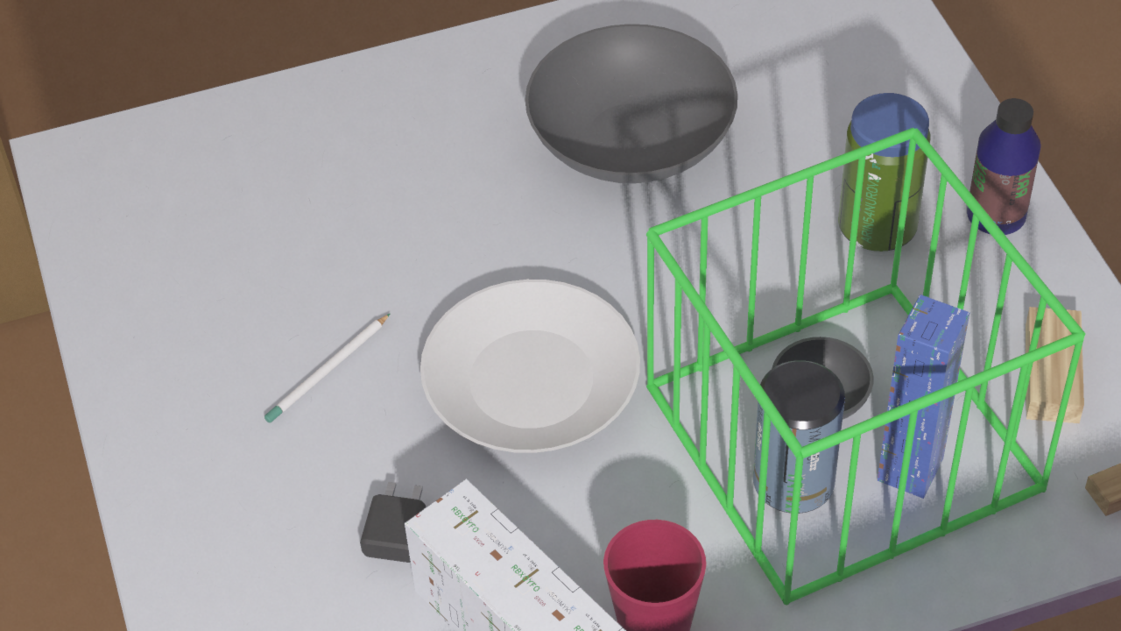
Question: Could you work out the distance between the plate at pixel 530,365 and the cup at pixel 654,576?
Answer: Approximately 0.25 m

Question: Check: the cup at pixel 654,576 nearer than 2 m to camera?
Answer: Yes

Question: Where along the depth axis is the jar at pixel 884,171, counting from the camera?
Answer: Approximately 1.81 m

